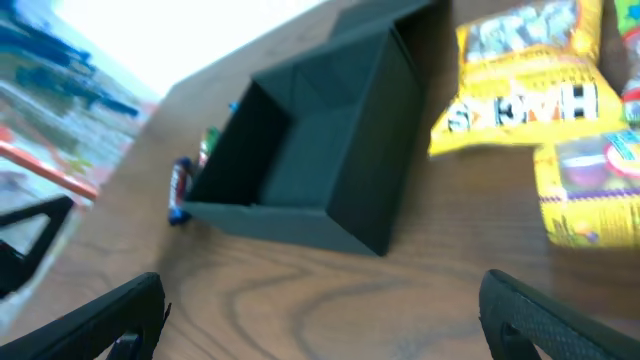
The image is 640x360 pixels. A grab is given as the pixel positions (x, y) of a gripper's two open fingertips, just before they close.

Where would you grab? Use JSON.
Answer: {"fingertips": [[255, 252], [279, 198]]}

